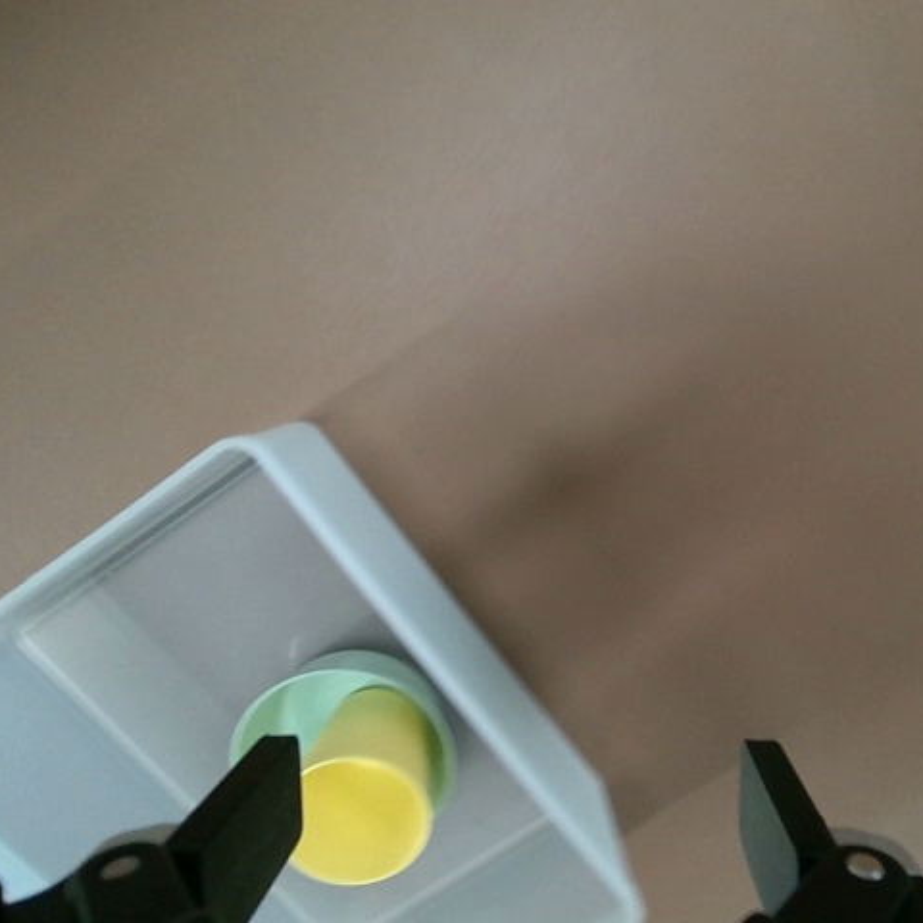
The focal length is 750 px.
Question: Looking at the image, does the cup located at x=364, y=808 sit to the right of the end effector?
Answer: No.

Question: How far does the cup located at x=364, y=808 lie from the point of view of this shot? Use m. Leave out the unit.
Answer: 0.339

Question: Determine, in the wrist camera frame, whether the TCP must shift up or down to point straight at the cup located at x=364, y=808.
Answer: down

